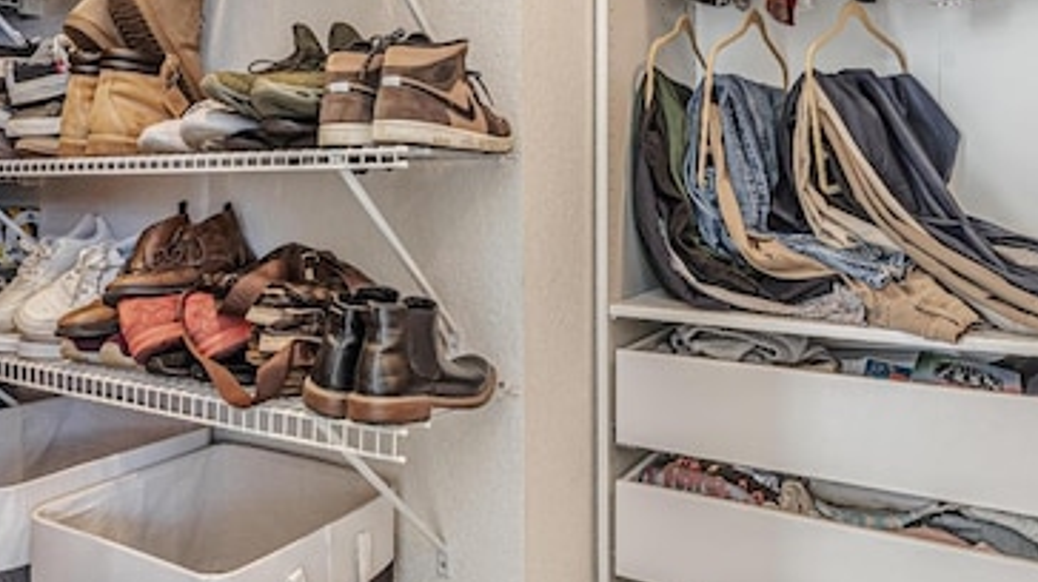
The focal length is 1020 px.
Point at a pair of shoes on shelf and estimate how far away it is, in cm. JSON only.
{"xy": [409, 98], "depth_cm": 124.6}
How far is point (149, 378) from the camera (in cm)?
147.8
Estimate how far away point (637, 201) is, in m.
1.68
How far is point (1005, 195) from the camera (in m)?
1.72
